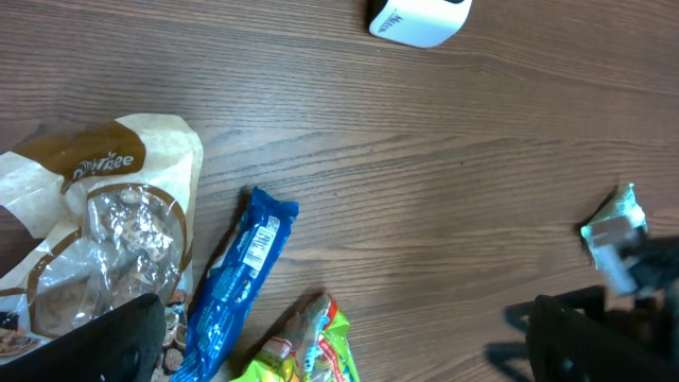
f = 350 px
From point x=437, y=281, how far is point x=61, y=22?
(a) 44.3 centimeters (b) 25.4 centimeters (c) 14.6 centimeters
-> a
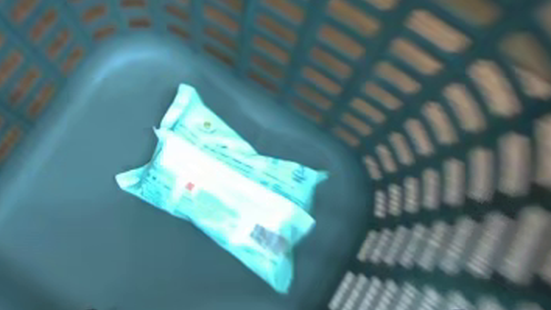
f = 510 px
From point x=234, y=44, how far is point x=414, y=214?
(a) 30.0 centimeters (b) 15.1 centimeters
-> b
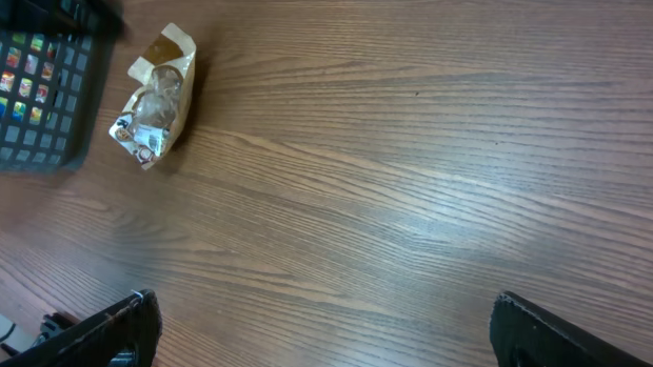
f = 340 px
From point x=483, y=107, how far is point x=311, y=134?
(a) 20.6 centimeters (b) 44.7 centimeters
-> a
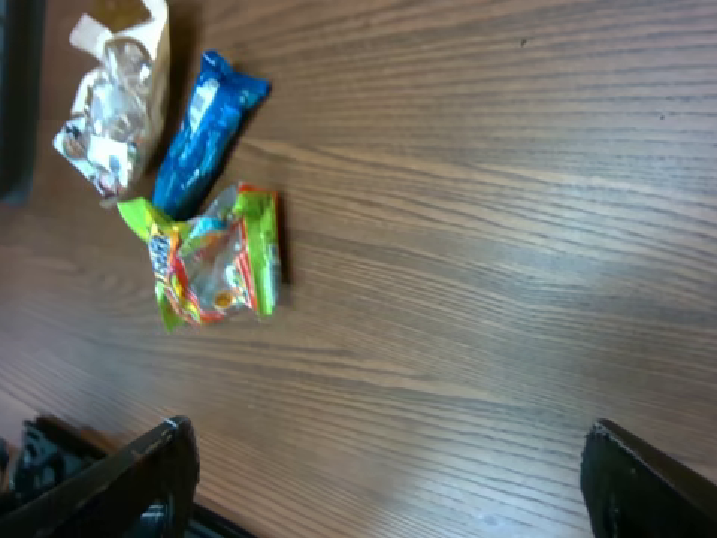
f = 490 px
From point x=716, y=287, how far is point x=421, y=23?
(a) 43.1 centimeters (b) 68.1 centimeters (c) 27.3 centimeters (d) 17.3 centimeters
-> c
